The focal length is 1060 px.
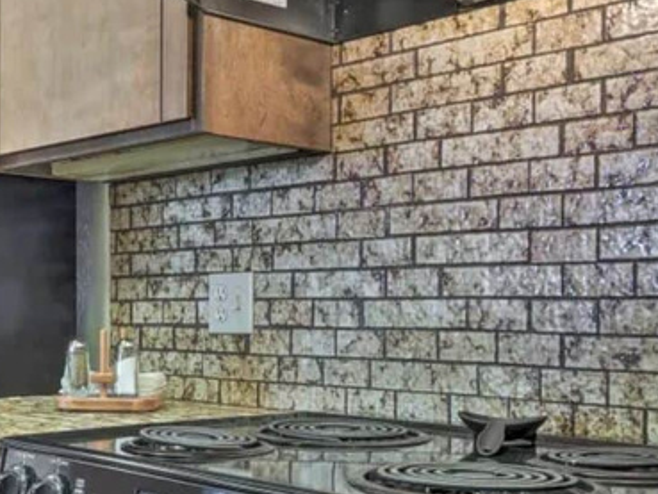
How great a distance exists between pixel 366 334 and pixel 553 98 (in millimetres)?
555

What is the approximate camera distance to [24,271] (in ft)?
8.06

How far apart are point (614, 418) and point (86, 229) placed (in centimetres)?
145

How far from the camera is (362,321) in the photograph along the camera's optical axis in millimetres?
2009

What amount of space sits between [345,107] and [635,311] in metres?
0.74

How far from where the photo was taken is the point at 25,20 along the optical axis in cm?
219

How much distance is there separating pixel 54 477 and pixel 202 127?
2.22 ft

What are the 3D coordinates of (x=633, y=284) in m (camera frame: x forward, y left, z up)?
(1.64, -0.46, -0.06)

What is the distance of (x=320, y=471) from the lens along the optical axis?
4.30 ft

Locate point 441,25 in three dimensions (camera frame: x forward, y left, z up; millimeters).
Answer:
(1938, -199, 393)

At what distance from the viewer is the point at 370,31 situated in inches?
80.5

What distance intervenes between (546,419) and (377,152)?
2.03ft

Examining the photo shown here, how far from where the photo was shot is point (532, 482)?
117 centimetres

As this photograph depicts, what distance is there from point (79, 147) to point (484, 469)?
1.16 m

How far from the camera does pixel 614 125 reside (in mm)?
1686

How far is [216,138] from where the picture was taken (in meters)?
1.96

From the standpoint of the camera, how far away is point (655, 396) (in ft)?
5.26

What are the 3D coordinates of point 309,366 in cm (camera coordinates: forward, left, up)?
(210, 4, -24)
